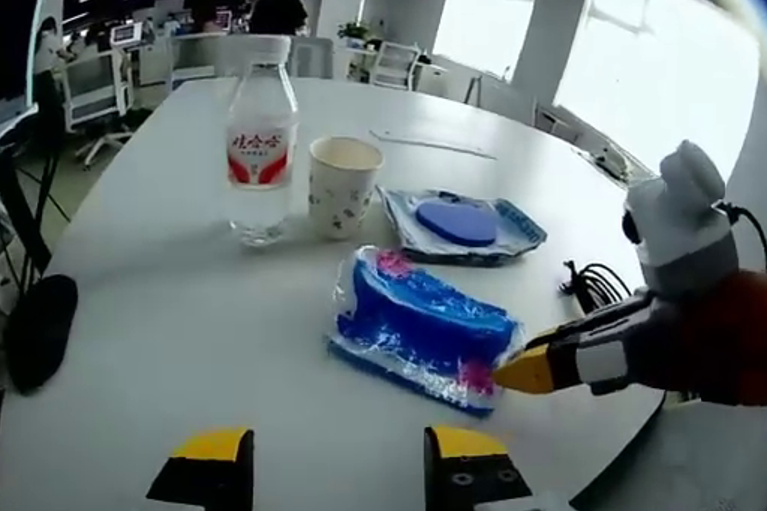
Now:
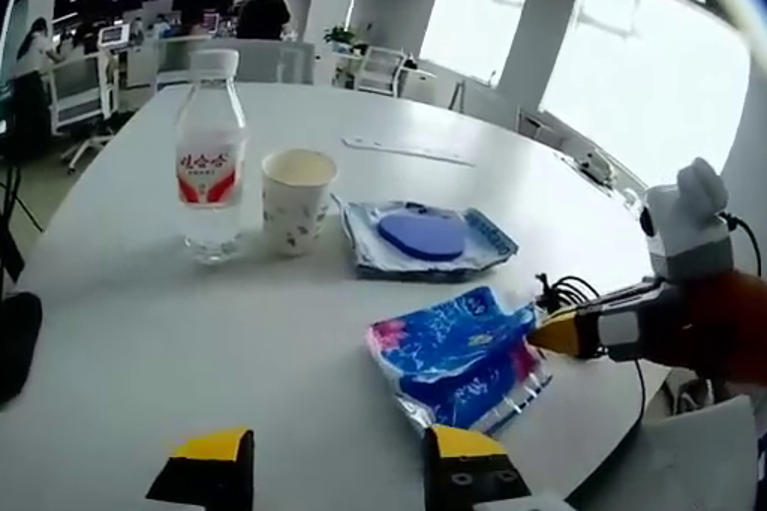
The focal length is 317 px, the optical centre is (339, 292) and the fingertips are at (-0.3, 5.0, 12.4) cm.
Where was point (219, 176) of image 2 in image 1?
[272, 157]
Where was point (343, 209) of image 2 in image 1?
[384, 196]
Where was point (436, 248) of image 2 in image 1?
[472, 234]
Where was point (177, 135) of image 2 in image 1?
[227, 118]
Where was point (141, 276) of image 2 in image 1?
[183, 259]
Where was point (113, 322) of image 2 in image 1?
[154, 305]
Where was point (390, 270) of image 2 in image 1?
[432, 253]
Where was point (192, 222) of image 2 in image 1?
[240, 204]
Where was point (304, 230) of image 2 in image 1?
[351, 213]
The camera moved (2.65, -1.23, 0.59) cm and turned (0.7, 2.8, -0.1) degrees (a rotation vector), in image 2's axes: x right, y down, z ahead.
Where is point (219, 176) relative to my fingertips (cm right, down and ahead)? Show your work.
Match in image 1: (272, 157)
Lens distortion: too large to triangulate
Depth ≈ 20.5 cm
Right of the camera ≈ -8.6 cm
Down from the camera ≈ -8.4 cm
From the fingertips = (right, down, depth) - fingertips = (-8.6, -8.4, 20.5) - (-0.3, 5.0, 12.4) = (-8.3, -13.4, 8.1) cm
Between the fingers? no
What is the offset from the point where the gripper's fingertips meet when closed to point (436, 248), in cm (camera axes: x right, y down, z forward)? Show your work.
Match in image 1: (472, 234)
Lens distortion: too large to triangulate
Depth ≈ 32.6 cm
Right of the camera ≈ 10.4 cm
Down from the camera ≈ -4.8 cm
From the fingertips = (right, down, depth) - fingertips = (10.4, -4.8, 32.6) - (-0.3, 5.0, 12.4) = (10.7, -9.8, 20.2) cm
Between the fingers? no
